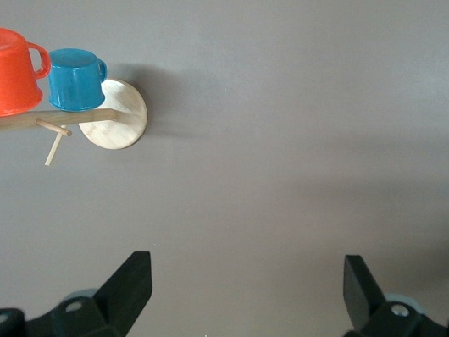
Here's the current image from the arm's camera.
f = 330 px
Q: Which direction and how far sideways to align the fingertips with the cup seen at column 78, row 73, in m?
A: Left by 0.250 m
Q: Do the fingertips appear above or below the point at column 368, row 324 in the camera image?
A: Above
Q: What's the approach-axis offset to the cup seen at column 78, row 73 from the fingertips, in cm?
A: About 29.4 cm
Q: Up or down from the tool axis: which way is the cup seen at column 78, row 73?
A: Up
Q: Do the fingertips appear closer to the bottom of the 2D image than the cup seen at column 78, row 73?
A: Yes
